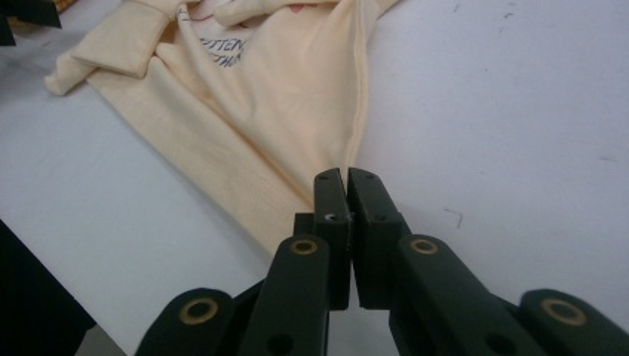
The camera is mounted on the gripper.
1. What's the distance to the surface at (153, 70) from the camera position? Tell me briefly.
In camera coordinates, the surface at (153, 70) has a depth of 22.4 centimeters.
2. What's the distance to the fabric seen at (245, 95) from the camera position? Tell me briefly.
In camera coordinates, the fabric seen at (245, 95) has a depth of 17.6 centimeters.
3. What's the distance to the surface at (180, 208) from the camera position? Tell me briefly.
In camera coordinates, the surface at (180, 208) has a depth of 15.3 centimeters.
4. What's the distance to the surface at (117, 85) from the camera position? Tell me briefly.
In camera coordinates, the surface at (117, 85) has a depth of 24.0 centimeters.
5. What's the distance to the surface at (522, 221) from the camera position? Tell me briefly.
In camera coordinates, the surface at (522, 221) has a depth of 10.4 centimeters.
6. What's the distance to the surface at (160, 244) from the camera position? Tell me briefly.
In camera coordinates, the surface at (160, 244) has a depth of 14.5 centimeters.
